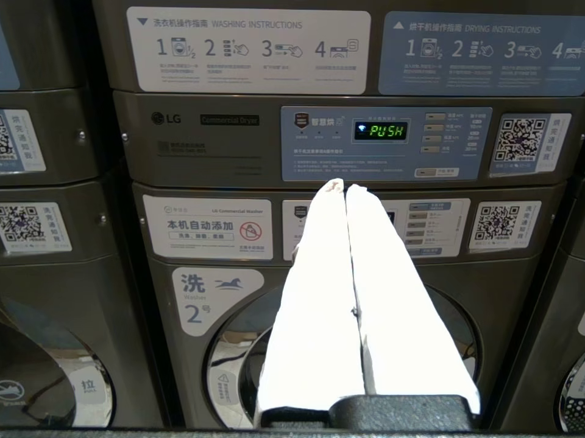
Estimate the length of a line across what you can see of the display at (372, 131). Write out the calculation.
True size ≈ 7.0 cm
Endpoints: (354, 131), (407, 131)
Size in pixels = 407 - 354 = 53 px
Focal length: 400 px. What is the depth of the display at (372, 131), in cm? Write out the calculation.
Depth = focal length · true size / size in pixels = 400 · 7.0 / 53 = 52.8 cm
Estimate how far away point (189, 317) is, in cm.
68.1
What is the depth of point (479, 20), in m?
0.469
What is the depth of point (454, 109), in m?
0.518
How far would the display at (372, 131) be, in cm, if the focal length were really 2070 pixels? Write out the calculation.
Depth = focal length · true size / size in pixels = 2070 · 7.0 / 53 = 273.4 cm
